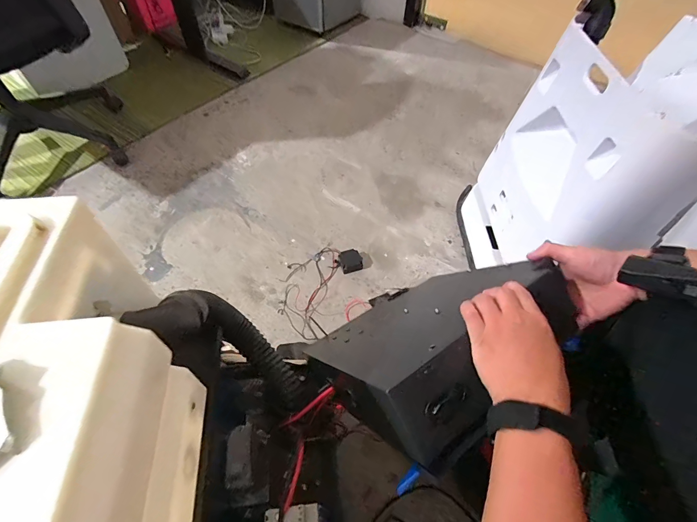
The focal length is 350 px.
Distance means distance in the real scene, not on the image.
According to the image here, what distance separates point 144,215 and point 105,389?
1036 mm

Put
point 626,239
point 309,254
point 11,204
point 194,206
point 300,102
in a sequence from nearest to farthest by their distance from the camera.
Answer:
point 11,204 < point 626,239 < point 309,254 < point 194,206 < point 300,102

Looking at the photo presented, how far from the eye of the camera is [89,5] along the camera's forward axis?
4.865 ft

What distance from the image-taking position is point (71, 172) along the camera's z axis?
3.878 feet

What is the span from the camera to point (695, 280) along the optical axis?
339 mm

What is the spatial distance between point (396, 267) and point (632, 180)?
569 millimetres

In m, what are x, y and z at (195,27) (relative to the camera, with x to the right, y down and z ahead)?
(-0.756, -1.152, 1.712)

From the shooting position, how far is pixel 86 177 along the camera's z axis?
3.894 ft

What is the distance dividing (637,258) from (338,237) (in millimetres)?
773

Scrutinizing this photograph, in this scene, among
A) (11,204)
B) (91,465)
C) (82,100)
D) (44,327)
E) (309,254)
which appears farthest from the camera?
(82,100)

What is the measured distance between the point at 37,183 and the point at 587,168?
1572mm

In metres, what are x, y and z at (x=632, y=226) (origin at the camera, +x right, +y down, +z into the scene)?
(0.488, -0.059, 0.598)

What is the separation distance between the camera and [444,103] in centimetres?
160.6

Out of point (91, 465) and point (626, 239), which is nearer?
point (91, 465)

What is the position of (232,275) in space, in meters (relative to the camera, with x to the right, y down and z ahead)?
(-0.325, 0.039, 0.972)

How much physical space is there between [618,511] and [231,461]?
471 millimetres

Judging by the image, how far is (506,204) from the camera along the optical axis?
2.740 feet

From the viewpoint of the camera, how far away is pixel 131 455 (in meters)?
0.219

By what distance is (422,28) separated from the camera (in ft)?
6.879

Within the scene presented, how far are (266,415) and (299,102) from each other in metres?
1.501

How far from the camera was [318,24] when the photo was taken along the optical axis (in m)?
2.090

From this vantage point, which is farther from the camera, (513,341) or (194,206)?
(194,206)

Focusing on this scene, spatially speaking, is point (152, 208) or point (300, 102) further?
point (300, 102)
